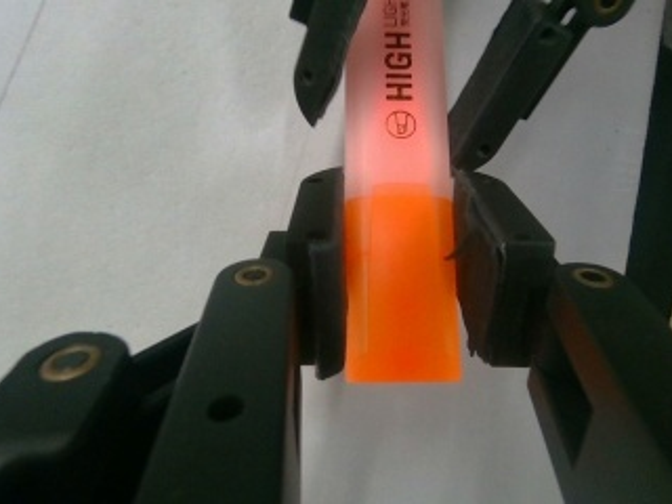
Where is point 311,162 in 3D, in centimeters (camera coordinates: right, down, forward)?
(-0.7, -2.8, 14.1)

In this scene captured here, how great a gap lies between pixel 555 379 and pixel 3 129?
0.530 ft

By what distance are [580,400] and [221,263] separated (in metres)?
0.10

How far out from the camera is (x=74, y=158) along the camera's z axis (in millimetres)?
140

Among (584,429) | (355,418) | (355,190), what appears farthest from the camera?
(355,418)

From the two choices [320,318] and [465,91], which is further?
[465,91]

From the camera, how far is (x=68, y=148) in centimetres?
14.0

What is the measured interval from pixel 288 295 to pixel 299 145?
0.08 meters

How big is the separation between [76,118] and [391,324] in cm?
11.9

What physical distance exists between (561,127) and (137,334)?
0.15 m

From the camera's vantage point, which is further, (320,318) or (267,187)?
(267,187)

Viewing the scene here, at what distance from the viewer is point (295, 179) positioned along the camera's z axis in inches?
5.52

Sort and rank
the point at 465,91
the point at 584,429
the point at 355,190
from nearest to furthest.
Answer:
the point at 584,429, the point at 355,190, the point at 465,91

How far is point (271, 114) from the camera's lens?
0.470 ft

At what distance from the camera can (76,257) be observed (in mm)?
136

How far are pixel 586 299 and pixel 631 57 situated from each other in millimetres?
132

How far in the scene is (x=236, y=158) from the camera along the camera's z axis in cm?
14.1

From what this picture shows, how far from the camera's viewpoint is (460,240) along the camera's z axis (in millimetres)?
85

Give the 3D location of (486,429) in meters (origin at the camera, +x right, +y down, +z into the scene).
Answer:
(0.044, 0.052, 0.130)

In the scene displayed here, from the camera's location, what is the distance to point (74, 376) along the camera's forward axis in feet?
0.18

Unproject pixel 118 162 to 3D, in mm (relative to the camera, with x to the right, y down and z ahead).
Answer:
(-65, -27, 140)

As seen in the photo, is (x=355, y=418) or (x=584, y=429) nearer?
(x=584, y=429)

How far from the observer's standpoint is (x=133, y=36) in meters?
0.15
